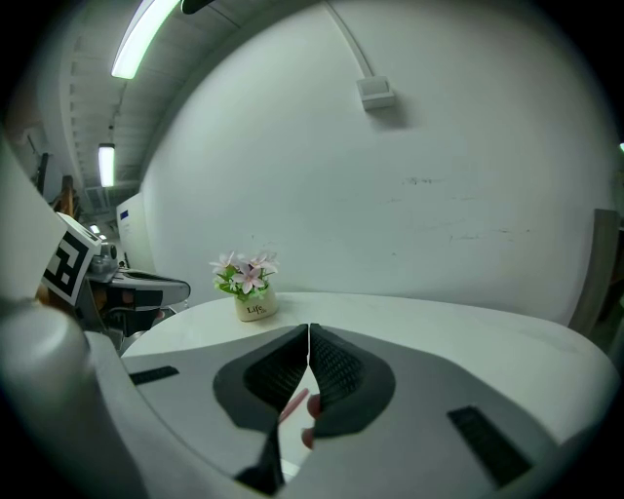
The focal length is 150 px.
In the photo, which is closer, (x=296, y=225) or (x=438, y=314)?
(x=438, y=314)

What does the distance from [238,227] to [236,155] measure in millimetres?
306

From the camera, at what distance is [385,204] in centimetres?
35.3

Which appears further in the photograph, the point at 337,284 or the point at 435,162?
the point at 337,284

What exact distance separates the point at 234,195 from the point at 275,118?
340 millimetres

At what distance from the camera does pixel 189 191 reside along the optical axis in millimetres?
709

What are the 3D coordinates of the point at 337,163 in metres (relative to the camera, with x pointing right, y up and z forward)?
(0.069, 0.251, 0.374)

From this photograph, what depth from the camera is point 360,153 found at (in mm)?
343

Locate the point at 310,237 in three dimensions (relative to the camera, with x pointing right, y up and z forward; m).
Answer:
(-0.008, 0.049, 0.465)

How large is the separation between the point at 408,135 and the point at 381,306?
45.5cm

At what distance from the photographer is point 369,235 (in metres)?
0.391

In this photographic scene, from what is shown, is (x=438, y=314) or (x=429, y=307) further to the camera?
(x=429, y=307)

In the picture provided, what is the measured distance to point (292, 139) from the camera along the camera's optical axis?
404mm

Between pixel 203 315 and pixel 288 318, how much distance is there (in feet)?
0.992

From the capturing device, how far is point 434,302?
318 millimetres

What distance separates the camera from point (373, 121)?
30.2cm

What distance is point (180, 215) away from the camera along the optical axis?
82.2 centimetres
